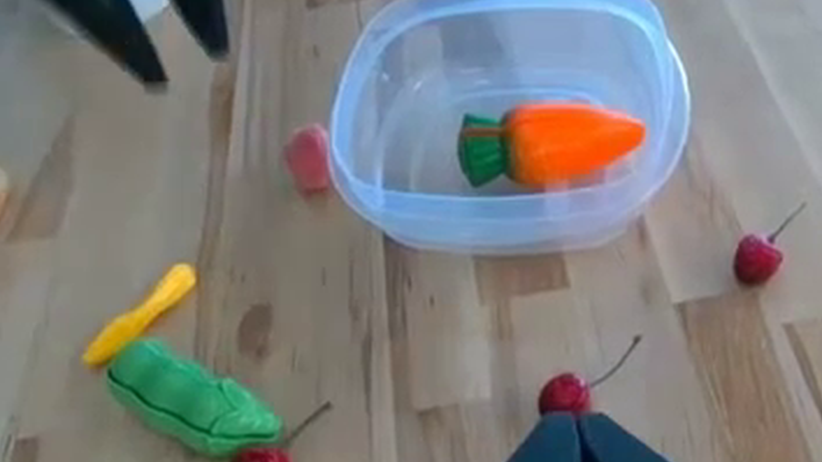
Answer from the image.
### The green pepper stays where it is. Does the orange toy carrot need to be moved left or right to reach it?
left

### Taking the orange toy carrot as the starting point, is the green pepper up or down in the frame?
down

